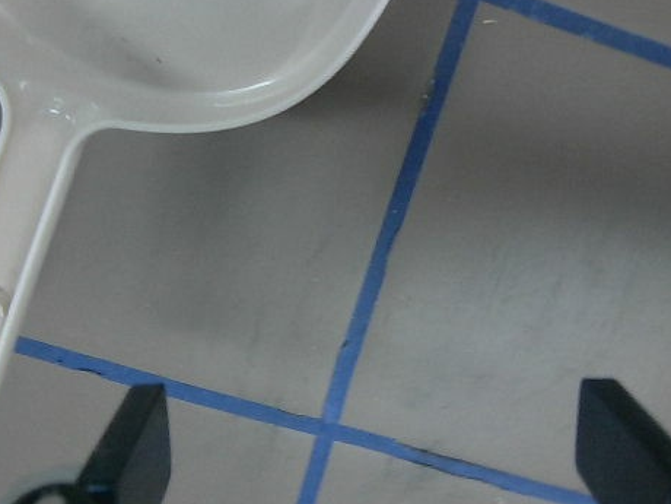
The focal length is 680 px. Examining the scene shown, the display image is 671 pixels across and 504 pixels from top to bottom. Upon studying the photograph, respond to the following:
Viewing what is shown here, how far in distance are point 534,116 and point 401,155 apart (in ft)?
0.219

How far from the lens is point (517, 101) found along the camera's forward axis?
1.075ft

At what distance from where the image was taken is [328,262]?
344 millimetres

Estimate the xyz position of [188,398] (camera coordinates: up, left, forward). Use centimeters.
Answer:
(-7.6, 7.7, 35.9)

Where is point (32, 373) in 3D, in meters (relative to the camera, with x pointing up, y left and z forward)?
(-0.063, 0.157, 0.354)

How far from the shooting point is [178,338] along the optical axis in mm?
351

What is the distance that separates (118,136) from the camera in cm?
32.6

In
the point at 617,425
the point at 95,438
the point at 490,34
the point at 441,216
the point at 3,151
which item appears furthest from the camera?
the point at 95,438

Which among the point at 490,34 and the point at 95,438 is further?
the point at 95,438

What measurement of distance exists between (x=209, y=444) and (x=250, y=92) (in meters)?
0.187

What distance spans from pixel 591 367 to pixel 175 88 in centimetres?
25.5

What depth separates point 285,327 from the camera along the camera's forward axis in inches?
13.85

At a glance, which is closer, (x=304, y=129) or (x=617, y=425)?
(x=617, y=425)

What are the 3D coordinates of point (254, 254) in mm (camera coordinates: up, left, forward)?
(-1, 41, 342)

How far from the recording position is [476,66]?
0.323 meters

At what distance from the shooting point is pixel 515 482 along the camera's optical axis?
37.8 cm

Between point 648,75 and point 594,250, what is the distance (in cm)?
8.9

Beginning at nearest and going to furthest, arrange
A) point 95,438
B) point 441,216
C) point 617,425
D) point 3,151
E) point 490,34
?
point 617,425 → point 3,151 → point 490,34 → point 441,216 → point 95,438

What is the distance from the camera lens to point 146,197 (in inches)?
13.11

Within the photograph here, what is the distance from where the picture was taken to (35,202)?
26.1cm

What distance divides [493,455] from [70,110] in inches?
10.79

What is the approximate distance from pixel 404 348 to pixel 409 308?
0.071ft

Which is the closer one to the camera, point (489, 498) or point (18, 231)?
point (18, 231)
